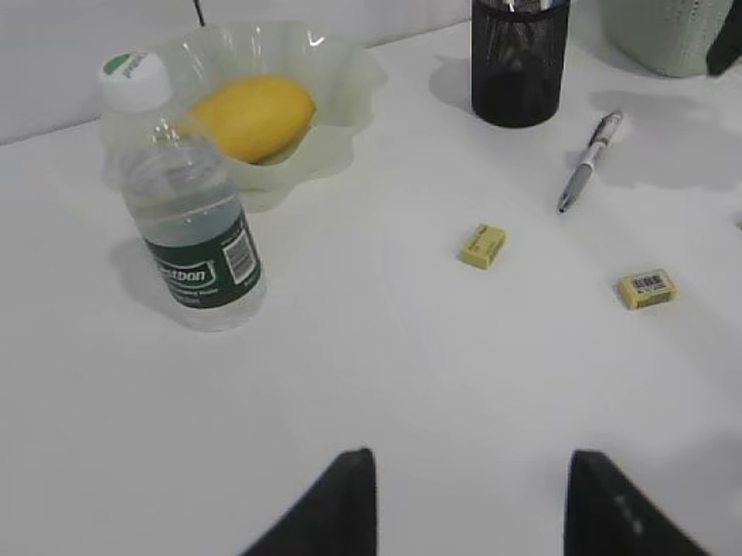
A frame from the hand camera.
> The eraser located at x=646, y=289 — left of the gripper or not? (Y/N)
N
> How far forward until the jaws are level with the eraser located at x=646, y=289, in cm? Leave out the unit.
32.7
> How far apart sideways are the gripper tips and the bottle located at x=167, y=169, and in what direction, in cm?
15.6 left
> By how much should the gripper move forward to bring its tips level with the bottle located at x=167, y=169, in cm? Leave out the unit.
27.2
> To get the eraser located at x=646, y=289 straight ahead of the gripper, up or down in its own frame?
down
